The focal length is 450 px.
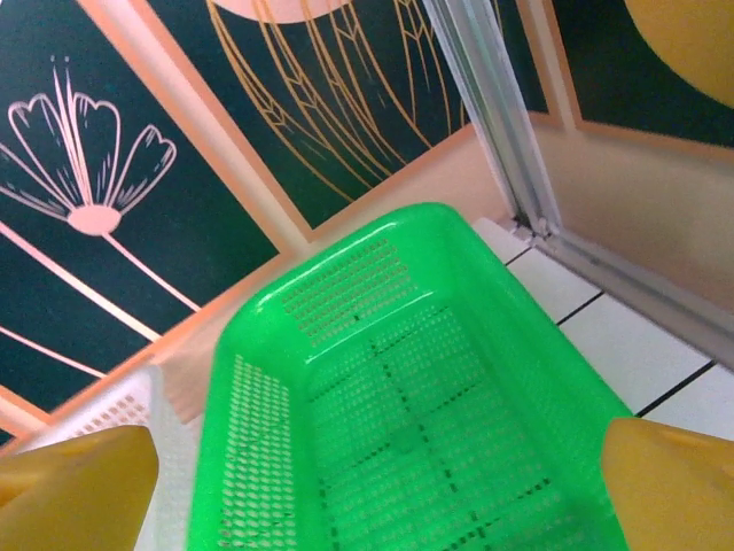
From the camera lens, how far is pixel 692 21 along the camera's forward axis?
0.839 ft

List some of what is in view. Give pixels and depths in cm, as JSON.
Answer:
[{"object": "green basket", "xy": [344, 379], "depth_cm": 45.7}]

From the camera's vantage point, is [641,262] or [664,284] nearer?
[664,284]

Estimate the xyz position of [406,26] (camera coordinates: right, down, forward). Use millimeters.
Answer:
(38, -240, 426)

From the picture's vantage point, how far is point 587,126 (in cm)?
38.9

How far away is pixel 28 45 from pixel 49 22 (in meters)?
0.025

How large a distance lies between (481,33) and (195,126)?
0.910ft

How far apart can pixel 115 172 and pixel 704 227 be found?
0.484 m

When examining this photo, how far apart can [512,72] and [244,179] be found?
0.280m

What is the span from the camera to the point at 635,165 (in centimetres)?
36.1

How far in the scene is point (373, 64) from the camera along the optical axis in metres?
0.433

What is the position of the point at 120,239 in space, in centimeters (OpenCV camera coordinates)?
(-23.6, -3.9, 43.2)

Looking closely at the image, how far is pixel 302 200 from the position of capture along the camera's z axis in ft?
1.546

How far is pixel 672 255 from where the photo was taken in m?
0.369

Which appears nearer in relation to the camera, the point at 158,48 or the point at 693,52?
the point at 693,52

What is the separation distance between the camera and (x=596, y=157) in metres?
0.399

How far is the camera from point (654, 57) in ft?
0.960
